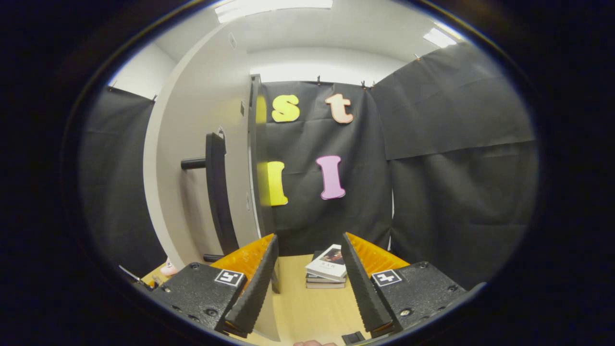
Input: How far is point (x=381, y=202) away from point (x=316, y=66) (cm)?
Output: About 124.0 cm.
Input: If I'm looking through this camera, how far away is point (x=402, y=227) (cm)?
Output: About 84.0 cm.
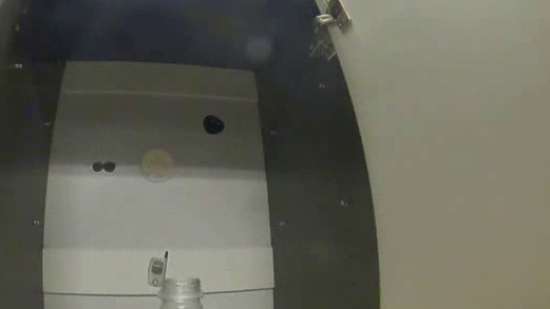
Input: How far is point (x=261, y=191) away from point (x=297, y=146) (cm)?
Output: About 12.1 cm.
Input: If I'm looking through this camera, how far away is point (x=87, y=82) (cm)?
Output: About 47.4 cm.
